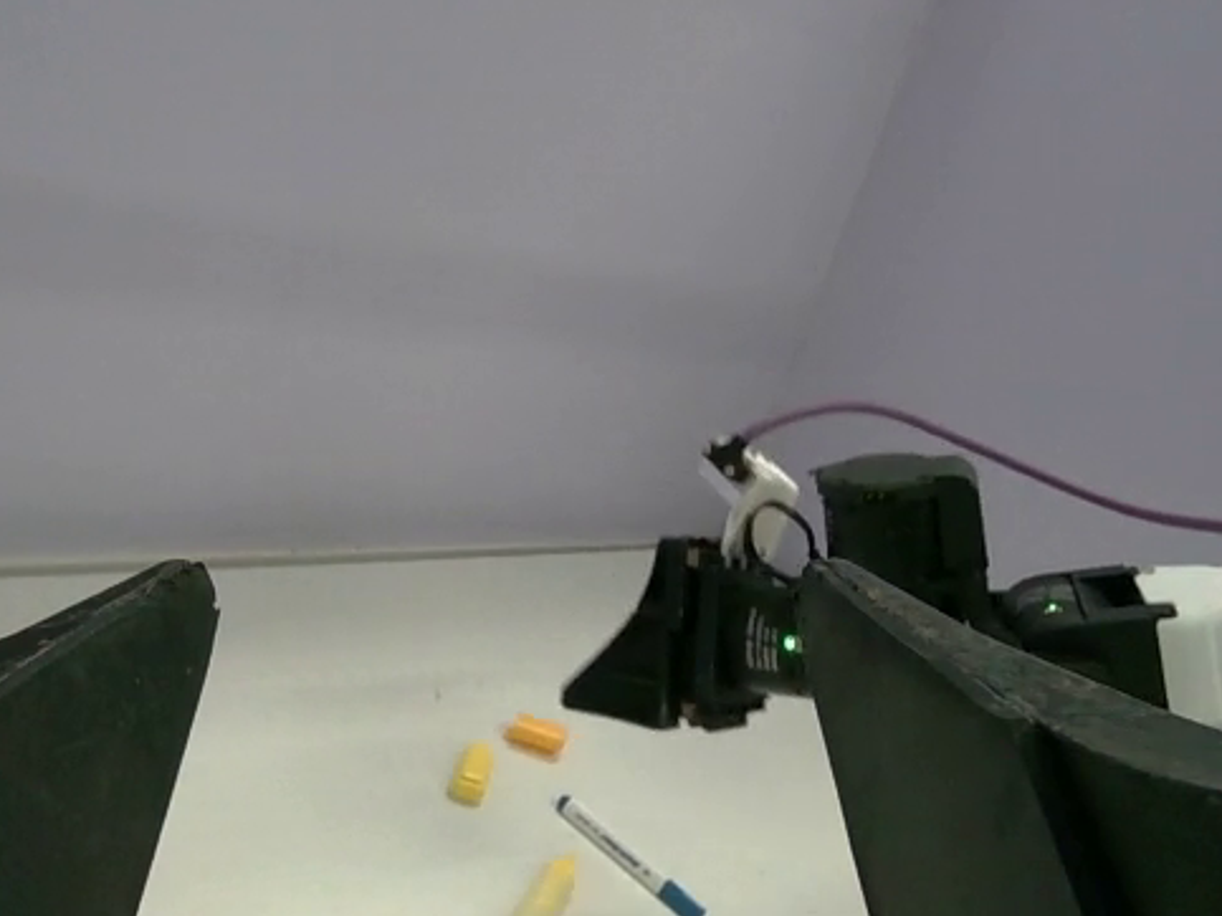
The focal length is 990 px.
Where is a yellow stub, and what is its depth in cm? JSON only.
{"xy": [471, 773], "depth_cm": 68.2}
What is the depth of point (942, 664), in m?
0.099
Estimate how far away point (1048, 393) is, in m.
0.907
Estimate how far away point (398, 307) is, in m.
0.866
